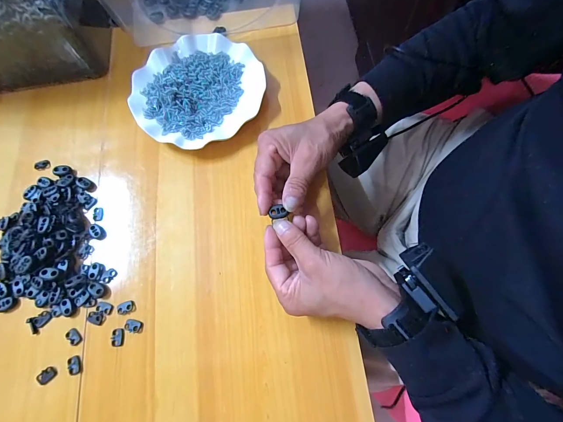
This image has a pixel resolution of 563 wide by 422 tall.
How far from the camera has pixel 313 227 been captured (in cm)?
29.8

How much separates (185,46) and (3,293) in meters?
0.397

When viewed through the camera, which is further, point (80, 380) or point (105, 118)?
point (105, 118)

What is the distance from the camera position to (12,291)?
0.326m

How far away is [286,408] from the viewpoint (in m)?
0.282

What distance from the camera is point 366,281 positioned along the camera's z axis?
0.242 meters

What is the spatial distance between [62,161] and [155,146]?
5.18 inches

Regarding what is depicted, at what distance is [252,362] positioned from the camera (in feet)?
0.978

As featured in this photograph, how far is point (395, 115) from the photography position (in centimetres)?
37.0

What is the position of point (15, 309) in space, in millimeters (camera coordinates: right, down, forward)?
(-308, 114, 323)

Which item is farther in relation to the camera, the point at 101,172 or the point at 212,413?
the point at 101,172

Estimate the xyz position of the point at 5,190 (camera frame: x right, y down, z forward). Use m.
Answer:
(-0.370, -0.028, 0.374)

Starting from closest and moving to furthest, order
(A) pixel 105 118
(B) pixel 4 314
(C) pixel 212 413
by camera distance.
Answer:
(C) pixel 212 413 → (B) pixel 4 314 → (A) pixel 105 118

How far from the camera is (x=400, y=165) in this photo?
0.438m

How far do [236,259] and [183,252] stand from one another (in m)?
0.064

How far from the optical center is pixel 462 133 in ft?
1.386

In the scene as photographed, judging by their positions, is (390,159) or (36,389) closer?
(36,389)

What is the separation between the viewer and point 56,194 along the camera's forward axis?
0.354 m

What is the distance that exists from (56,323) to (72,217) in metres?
0.123

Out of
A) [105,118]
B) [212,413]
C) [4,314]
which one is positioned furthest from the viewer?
[105,118]

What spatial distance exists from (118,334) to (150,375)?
5.7 centimetres

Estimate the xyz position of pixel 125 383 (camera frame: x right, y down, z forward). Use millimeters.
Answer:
(-163, 182, 294)

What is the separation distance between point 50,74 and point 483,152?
0.608m
